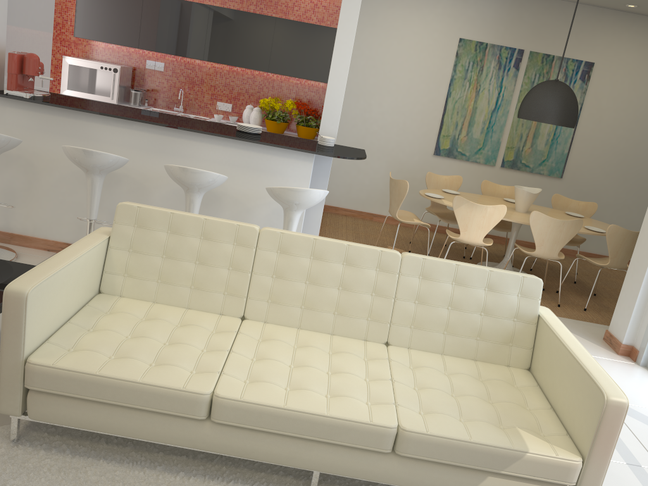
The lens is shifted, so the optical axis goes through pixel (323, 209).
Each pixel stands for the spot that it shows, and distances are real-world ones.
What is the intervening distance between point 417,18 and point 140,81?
3662 mm

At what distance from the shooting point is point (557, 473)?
2.32m

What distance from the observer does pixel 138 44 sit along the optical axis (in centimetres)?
688

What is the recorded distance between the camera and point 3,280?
9.87ft

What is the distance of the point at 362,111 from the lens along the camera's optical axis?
7.32 metres

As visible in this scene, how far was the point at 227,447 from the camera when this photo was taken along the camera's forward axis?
2357 millimetres

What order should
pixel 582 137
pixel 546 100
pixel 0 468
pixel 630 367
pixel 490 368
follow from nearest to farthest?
1. pixel 0 468
2. pixel 490 368
3. pixel 630 367
4. pixel 546 100
5. pixel 582 137

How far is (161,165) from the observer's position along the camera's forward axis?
4.40 m

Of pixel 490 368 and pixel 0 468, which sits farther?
pixel 490 368

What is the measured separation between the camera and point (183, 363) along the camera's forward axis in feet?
8.18

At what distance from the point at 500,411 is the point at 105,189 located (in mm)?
3352

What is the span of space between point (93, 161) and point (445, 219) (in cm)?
397

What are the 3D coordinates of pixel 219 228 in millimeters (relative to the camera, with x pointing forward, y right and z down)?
(3020, -565, 102)

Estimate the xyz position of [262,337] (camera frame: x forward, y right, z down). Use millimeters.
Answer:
(2874, -317, 655)

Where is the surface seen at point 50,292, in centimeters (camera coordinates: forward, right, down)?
(244, -119, 36)

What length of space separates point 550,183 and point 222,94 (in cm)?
449

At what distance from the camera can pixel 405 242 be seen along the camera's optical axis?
6.84 metres

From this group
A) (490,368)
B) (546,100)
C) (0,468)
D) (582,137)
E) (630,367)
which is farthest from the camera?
(582,137)

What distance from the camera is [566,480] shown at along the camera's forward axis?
2.32 metres

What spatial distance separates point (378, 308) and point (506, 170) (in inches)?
197

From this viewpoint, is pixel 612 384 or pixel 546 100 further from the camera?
pixel 546 100

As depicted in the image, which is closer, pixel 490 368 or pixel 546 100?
pixel 490 368

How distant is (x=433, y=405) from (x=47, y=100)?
12.0 feet
